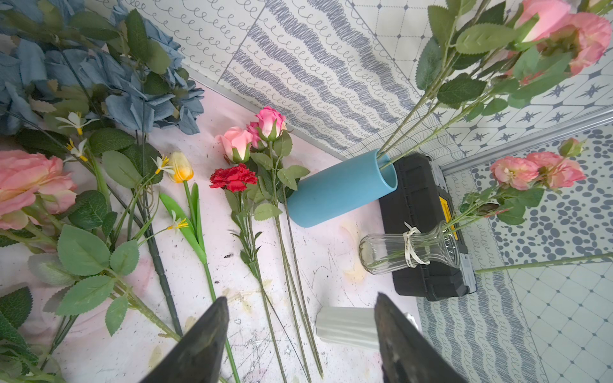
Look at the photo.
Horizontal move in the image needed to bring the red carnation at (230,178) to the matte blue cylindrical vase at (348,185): right.
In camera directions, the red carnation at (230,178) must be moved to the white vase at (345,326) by 18.7 cm to the right, 24.0 cm down and 4.4 cm forward.
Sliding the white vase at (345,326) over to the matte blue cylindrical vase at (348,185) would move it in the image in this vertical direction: up.
